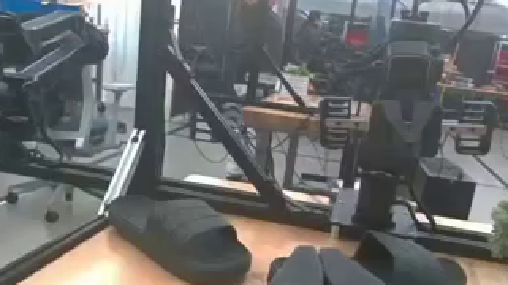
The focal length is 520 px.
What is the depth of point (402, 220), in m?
0.796
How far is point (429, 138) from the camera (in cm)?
55.1
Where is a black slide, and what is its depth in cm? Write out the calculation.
Position in the image: (179, 231)
Edge pixels: (160, 263), (205, 204)
Size in pixels = √((205 − 160)² + (263 − 204)²) = 74 px
Real size ≈ 9.0 cm
Distance = focal length × real size ÷ size in pixels = 520 × 9.0 ÷ 74 = 63.2 cm
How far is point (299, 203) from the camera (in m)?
0.806
